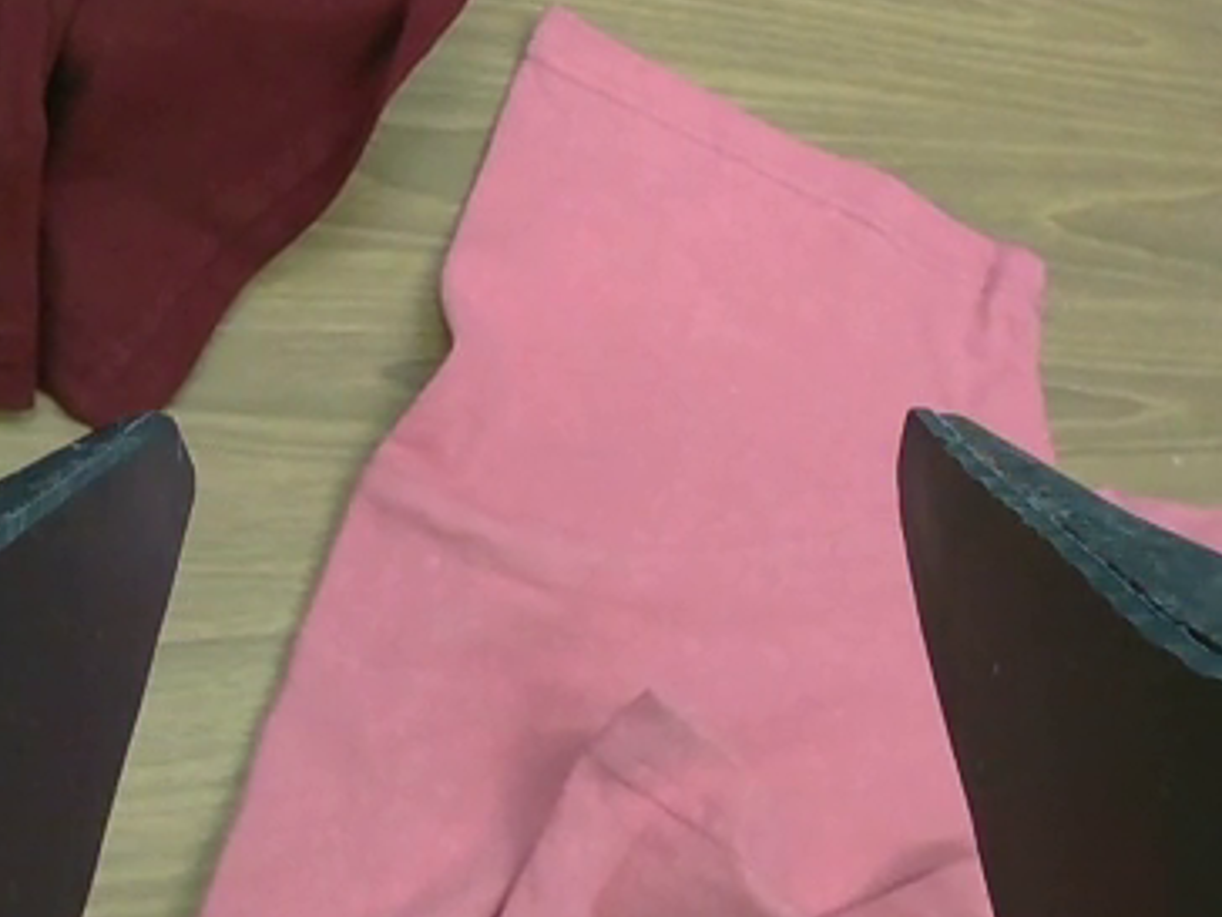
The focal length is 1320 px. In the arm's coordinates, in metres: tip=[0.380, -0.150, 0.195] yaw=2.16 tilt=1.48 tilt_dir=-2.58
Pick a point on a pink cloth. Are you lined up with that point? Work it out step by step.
Pink cloth: at (602, 804)
Going straight down, the gripper lands at: (278, 787)
Offset right in the picture ≈ 0.077 m
Offset up in the picture ≈ 0.003 m
Picture right, in the arm's axes = (cos(yaw), sin(yaw)) = (cos(2.16), sin(2.16)) = (-0.556, 0.831)
Picture up, in the arm's axes = (-sin(yaw), cos(yaw)) = (-0.831, -0.556)
Move = offset right · picture right + offset up · picture up = 0.077 · (-0.556, 0.831) + 0.003 · (-0.831, -0.556) = (-0.045, 0.062) m
Goal = tip + move = (0.380, -0.150) + (-0.045, 0.062) = (0.335, -0.088) m
Distance to move = √((-0.045)² + 0.062²) = 0.077 m
Lined up (within 0.02 m)? 0.077 ≥ 0.02, so no
